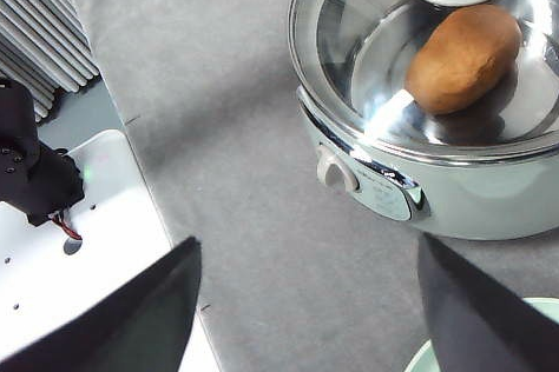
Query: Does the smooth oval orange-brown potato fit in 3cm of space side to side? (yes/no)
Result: no
